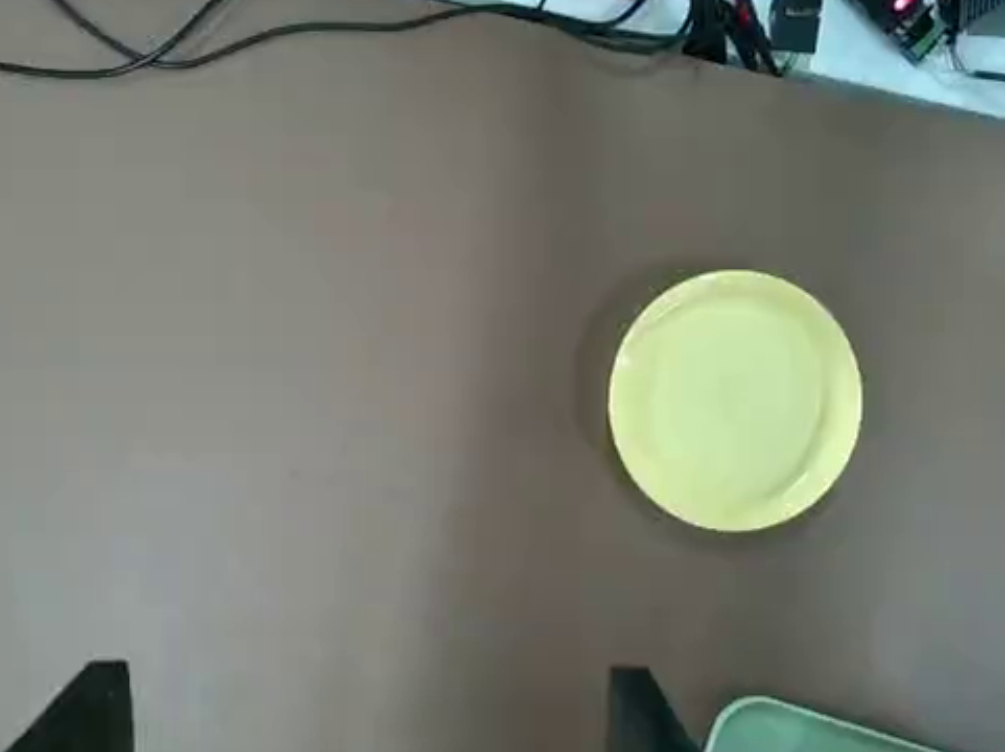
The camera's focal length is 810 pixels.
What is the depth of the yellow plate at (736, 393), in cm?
58.0
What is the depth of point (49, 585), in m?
0.566
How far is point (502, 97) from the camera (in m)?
0.585
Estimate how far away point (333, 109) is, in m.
0.578
